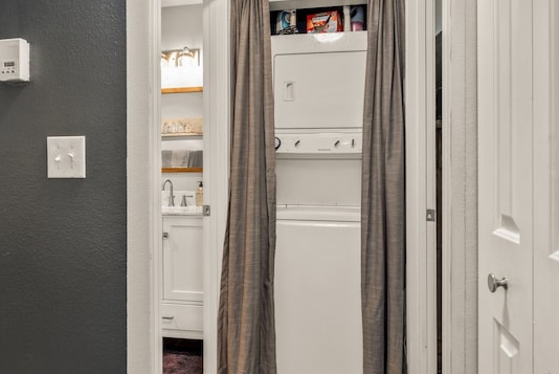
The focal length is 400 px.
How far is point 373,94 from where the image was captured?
2090 mm

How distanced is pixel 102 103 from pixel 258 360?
5.22 ft

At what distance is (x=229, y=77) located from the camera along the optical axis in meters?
2.21

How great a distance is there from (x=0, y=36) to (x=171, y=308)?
197 cm

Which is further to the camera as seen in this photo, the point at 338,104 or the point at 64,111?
the point at 338,104

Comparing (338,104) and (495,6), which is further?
(338,104)

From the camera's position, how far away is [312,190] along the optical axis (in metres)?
2.31

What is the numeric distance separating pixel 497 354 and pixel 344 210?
128 cm

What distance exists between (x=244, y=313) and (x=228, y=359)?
287mm

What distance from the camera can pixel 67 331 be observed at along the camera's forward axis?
4.10 ft

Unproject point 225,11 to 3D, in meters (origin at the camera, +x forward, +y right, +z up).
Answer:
(2.20, -0.29, 0.96)

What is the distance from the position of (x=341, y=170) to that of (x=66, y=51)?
58.1 inches

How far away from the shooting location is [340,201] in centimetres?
228

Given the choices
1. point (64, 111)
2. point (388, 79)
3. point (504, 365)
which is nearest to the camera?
point (504, 365)

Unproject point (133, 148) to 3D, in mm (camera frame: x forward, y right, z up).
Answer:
(1237, -448, 119)

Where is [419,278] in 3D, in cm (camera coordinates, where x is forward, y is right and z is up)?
(203, 70, -46)

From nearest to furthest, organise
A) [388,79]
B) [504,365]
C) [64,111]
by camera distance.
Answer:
[504,365]
[64,111]
[388,79]

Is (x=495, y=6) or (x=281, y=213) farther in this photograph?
(x=281, y=213)

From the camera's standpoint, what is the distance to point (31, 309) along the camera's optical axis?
50.0 inches

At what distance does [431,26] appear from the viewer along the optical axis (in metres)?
2.02

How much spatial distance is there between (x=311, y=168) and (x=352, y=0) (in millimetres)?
946

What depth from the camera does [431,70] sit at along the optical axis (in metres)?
2.02

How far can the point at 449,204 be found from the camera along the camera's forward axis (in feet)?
4.23
